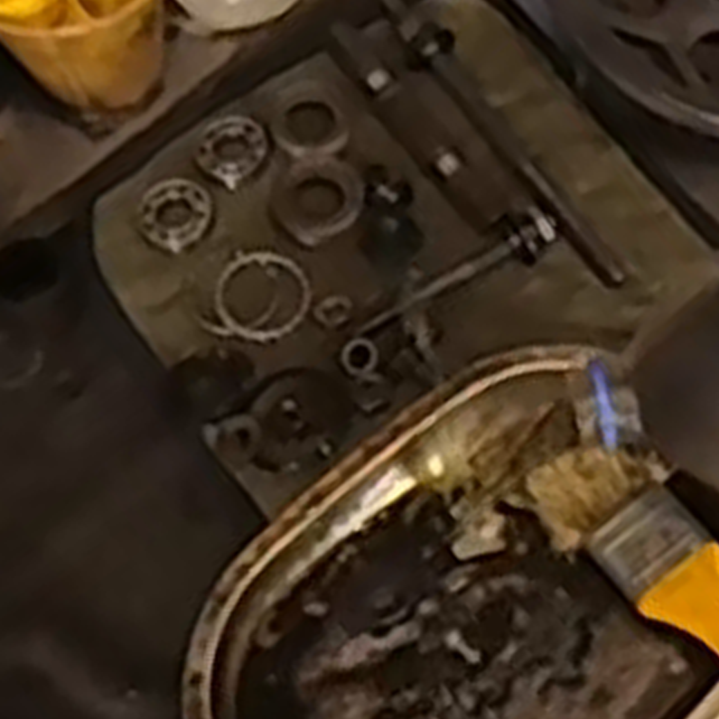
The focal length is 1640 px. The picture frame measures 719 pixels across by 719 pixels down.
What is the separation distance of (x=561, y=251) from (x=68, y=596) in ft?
0.779

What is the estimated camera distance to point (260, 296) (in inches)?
26.63

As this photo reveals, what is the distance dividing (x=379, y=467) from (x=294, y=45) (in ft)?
0.700

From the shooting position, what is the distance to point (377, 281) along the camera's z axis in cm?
67.9

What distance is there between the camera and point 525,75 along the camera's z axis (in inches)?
28.38

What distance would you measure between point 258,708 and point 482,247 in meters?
0.211

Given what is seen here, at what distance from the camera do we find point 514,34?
73.3 centimetres

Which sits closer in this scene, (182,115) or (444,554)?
(444,554)

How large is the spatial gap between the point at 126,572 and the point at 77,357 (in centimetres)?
9.5

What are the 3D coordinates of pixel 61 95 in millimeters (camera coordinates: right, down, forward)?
(-128, -114, 710)

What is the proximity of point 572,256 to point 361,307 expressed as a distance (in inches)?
3.53

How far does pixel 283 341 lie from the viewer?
66.9 centimetres

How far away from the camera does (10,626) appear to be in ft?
2.063

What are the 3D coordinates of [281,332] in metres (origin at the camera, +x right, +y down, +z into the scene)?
(-0.032, -0.011, 0.671)

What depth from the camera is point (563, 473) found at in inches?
23.67

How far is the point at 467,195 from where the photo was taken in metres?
0.691

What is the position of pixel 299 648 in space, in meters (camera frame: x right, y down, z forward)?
(-0.021, 0.103, 0.599)

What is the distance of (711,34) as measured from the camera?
705 mm

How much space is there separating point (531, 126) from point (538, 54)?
43mm
